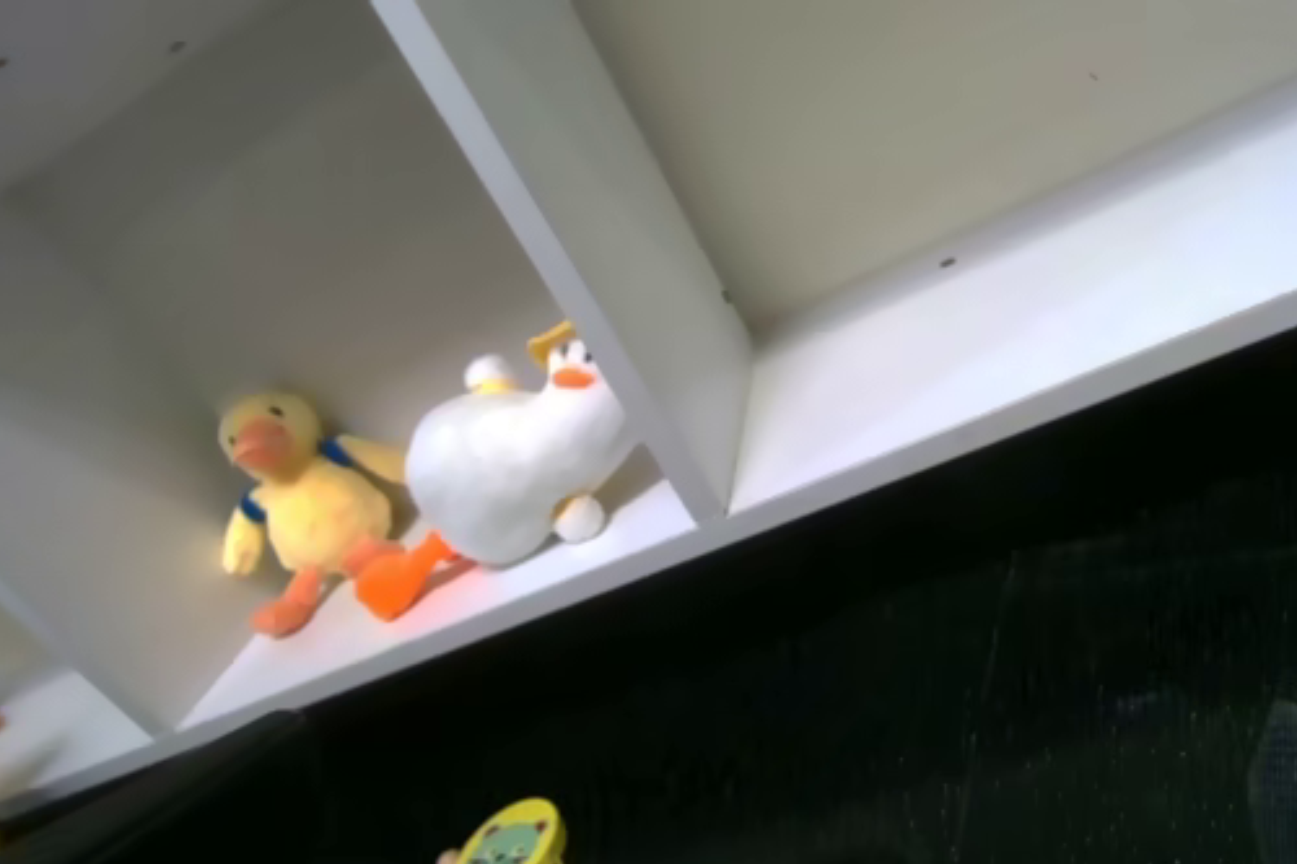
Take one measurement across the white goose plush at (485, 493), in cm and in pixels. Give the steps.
Real span: about 7.5 cm
Opposite edges: (448, 403), (514, 561)
Span in pixels = sqrt((514 - 448)^2 + (561 - 403)^2) = 171 px
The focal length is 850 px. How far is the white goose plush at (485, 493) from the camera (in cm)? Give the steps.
Depth = focal length * real span / span in pixels = 850 * 7.5 / 171 = 37.3 cm
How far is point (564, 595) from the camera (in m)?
0.35
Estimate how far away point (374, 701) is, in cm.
54.2
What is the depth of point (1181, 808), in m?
0.24
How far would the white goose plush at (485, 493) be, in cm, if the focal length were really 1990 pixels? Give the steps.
Depth = focal length * real span / span in pixels = 1990 * 7.5 / 171 = 87.3 cm
